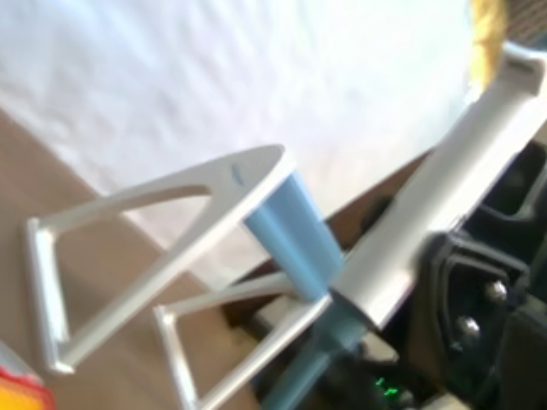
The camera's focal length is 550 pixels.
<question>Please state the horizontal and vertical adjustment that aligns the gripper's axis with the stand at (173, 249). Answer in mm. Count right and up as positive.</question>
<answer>[-63, -232]</answer>
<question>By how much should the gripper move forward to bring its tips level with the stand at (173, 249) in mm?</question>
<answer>322</answer>
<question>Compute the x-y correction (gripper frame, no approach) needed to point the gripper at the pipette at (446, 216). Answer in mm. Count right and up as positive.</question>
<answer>[+86, -56]</answer>
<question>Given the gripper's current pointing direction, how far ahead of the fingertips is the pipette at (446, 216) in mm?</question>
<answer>127</answer>
